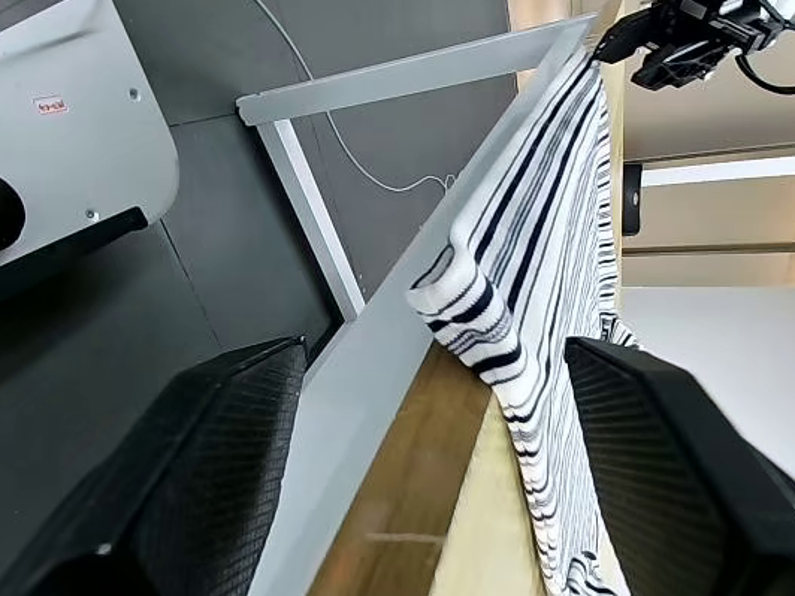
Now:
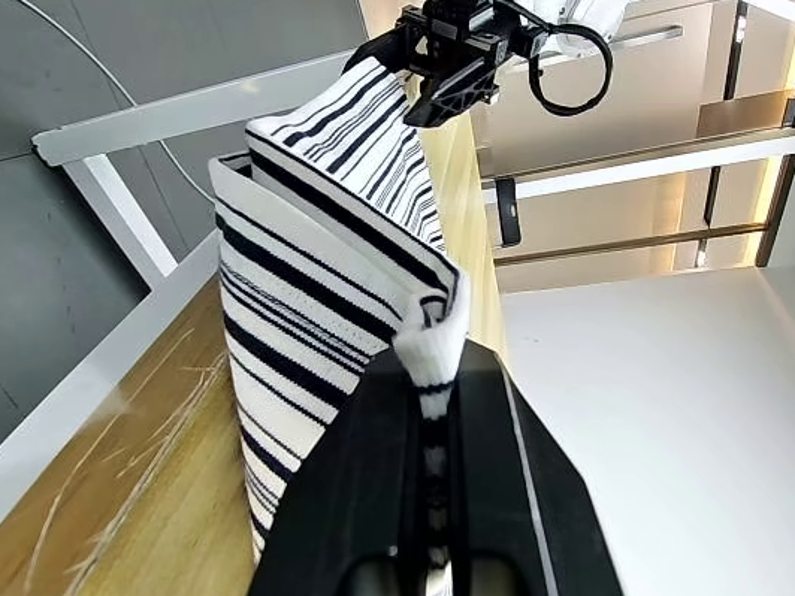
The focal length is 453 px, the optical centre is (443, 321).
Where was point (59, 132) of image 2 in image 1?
[257, 97]
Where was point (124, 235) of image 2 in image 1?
[295, 191]
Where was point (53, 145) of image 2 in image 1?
[251, 108]
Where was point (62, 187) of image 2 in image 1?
[252, 145]
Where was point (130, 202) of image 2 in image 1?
[302, 163]
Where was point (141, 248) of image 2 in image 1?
[306, 204]
